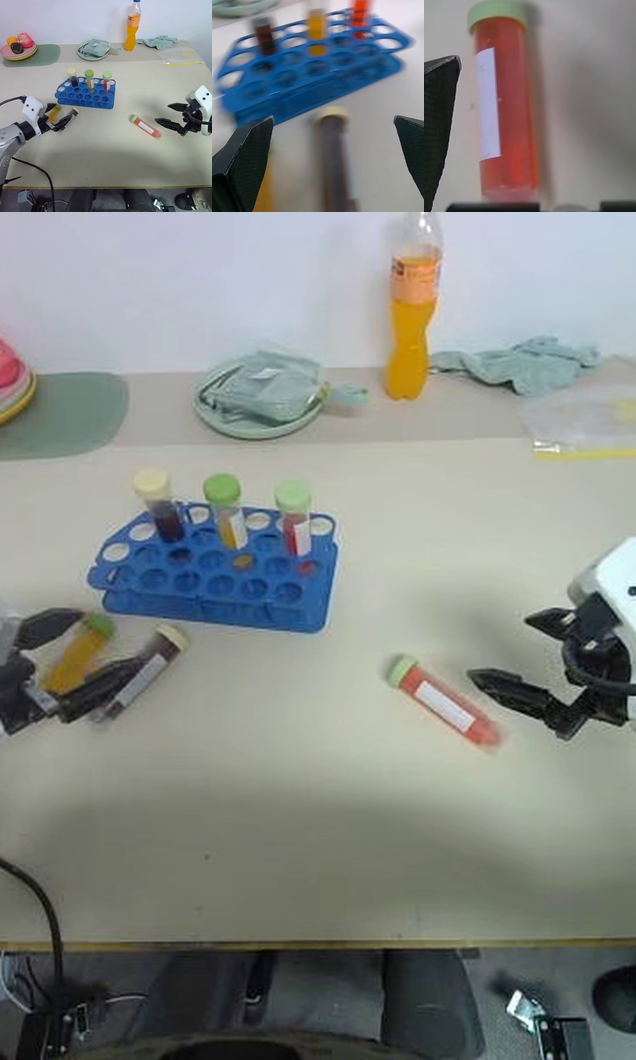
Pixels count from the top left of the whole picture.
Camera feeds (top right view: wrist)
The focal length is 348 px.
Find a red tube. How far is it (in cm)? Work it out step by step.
Pixel: (503, 96)
Opposite edges: (478, 102), (530, 99)
Size in the image = √((530 − 478)² + (102 − 99)²) = 52 px
Real size ≈ 2.8 cm
Depth = focal length × real size ÷ size in the image = 348 × 2.8 ÷ 52 = 18.7 cm
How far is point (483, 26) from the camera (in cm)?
18.7
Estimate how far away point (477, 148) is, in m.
0.185
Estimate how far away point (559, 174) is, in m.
0.177
